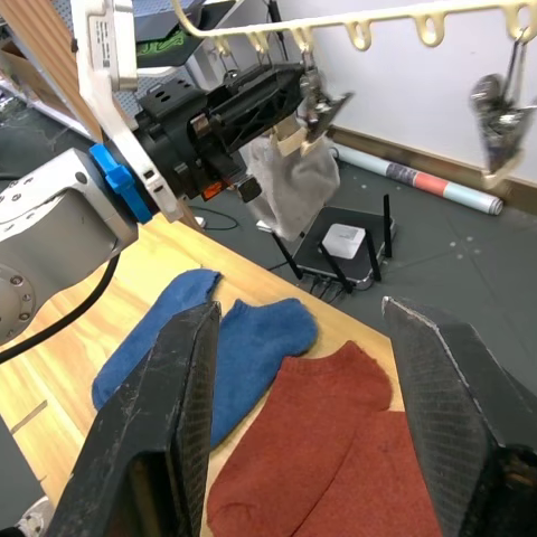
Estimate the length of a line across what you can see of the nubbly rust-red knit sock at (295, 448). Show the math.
True size ≈ 7.3 cm
Opposite edges: (256, 419), (334, 476)
Size in pixels = √((334 − 256)² + (476 − 419)²) = 97 px
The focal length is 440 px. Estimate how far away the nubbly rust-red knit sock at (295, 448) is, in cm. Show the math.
Distance from the camera = focal length × true size / size in pixels = 440 × 7.3 / 97 = 33.1 cm
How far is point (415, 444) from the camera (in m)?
0.088
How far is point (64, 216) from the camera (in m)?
0.214
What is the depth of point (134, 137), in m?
0.227
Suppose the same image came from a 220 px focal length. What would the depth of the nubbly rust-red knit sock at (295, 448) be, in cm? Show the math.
Distance from the camera = focal length × true size / size in pixels = 220 × 7.3 / 97 = 16.6 cm
